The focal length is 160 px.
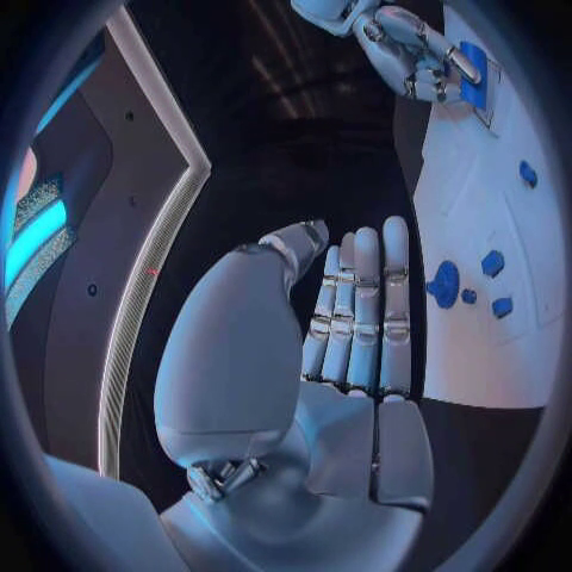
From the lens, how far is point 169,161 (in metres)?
1.28

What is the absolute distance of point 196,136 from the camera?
1447mm

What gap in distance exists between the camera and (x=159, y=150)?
1.16m

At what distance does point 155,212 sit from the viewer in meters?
1.22

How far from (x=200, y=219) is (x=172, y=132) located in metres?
1.05

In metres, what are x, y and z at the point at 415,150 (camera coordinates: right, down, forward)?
(0.343, -0.289, 0.291)

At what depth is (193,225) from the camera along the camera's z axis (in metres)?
1.28

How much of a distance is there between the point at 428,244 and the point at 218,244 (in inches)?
44.90

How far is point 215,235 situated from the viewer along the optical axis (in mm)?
1126

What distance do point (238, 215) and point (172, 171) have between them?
1.08 meters

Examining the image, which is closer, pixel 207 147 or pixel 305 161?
pixel 305 161

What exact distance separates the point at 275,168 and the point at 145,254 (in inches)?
51.05

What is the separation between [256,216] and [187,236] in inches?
28.22

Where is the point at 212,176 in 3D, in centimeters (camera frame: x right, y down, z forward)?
(-79.6, -94.4, 149.7)

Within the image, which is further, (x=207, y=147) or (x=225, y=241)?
(x=207, y=147)

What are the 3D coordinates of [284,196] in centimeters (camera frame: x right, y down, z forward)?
(-1.5, -48.0, 101.7)

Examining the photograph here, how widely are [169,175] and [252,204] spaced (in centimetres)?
111.5

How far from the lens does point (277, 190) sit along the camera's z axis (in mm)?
1061

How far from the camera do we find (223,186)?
1.33m

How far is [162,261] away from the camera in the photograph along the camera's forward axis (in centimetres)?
125.2
